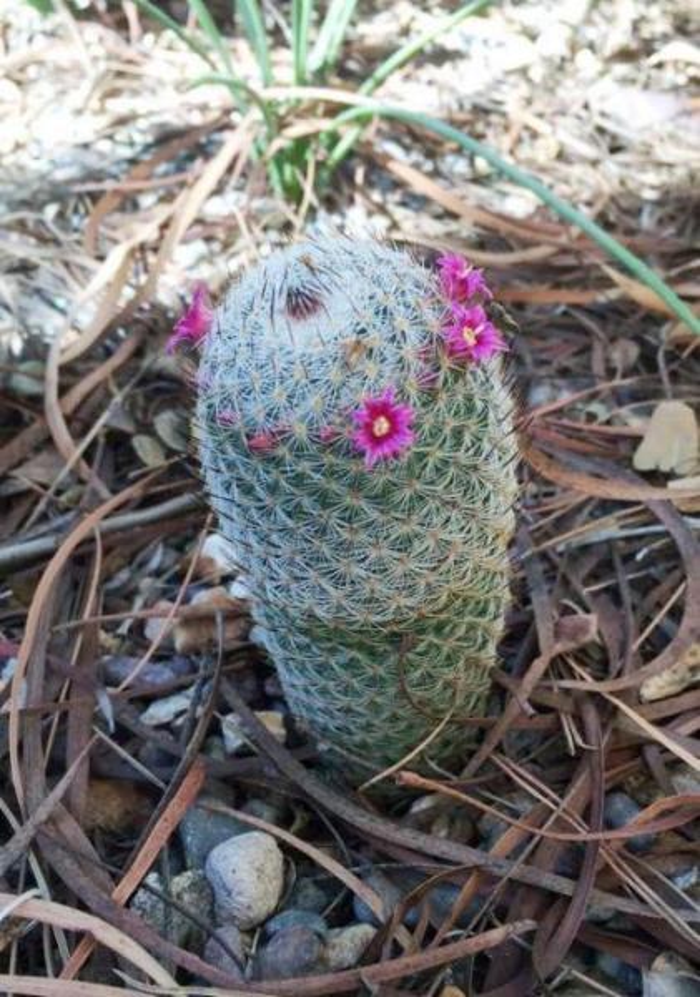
Before I go further, how long is the cactus crown located at (x=363, y=481)?

I'd say 112 millimeters.

Does a 26 millimeters opening suffice to grasp the cactus crown located at (x=363, y=481) across its width?

no

In this image, is the pink flower located at (x=383, y=427) narrower than 30 millimeters?

yes

The pebble located at (x=246, y=878): how wide?

18 millimeters or so.

I want to know how far the pebble located at (x=246, y=878) is from the camera.

Around 415 millimeters.

Estimate depth: the pink flower located at (x=383, y=427).

Looks like 363 millimeters.

